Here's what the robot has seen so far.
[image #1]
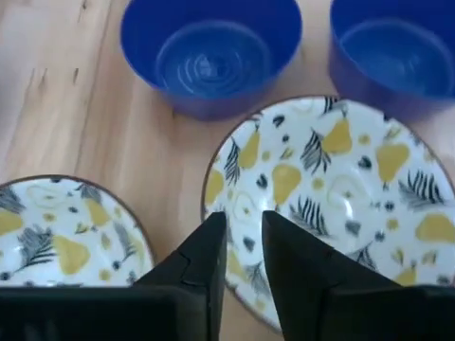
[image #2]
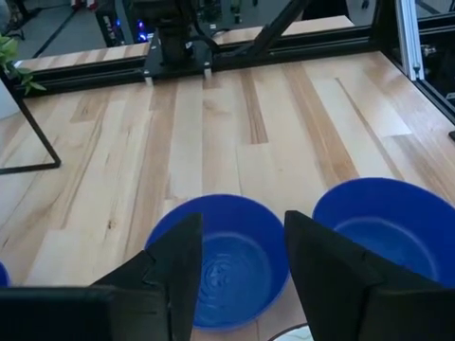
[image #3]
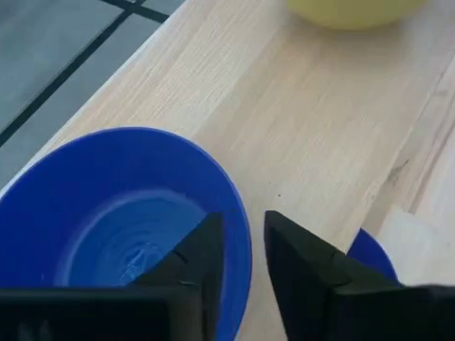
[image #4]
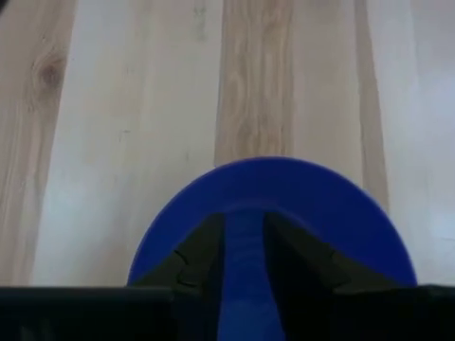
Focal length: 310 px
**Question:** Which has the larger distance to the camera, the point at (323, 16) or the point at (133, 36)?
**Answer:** Ranking the point at (323, 16) and the point at (133, 36) by depth, the farther comes out as the point at (323, 16).

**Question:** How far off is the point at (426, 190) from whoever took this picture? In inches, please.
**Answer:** The point at (426, 190) is at a depth of 8.3 inches.

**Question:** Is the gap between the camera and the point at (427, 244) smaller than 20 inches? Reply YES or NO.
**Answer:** YES

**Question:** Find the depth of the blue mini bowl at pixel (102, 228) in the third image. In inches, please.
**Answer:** The blue mini bowl at pixel (102, 228) in the third image lies at roughly 6.3 inches from the camera.

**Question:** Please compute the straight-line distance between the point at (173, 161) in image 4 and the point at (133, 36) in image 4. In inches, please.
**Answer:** The distance of the point at (173, 161) in image 4 from the point at (133, 36) in image 4 is about 3.4 inches.

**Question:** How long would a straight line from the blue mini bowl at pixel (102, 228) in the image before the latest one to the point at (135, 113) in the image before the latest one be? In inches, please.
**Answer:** Going straight from the blue mini bowl at pixel (102, 228) in the image before the latest one to the point at (135, 113) in the image before the latest one covers 3.4 inches.

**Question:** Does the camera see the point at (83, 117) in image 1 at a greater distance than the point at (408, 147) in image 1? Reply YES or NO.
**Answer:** YES

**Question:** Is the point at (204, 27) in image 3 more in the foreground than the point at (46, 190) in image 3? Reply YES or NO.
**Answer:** NO

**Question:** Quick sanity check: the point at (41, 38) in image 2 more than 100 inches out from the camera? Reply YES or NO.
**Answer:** YES

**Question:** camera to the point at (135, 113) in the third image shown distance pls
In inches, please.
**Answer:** The depth of the point at (135, 113) in the third image shown is 8.3 inches.

